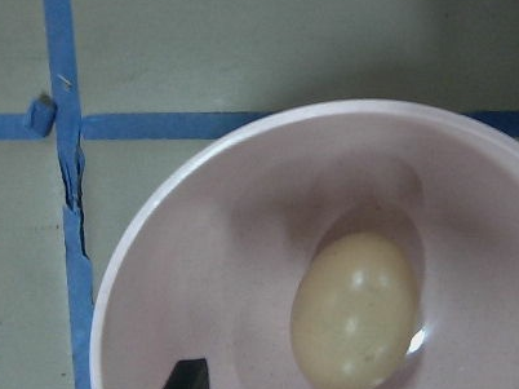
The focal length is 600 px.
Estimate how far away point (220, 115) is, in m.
0.221
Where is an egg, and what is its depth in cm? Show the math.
Position in the image: (355, 299)
Opposite edges: (295, 293), (411, 337)
Size in the image = √((411 − 295)² + (337 − 293)²) = 124 px
True size ≈ 4.2 cm
Distance = focal length × true size / size in the image = 600 × 4.2 / 124 = 20.3 cm
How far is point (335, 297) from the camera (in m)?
0.197
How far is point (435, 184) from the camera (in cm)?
20.6
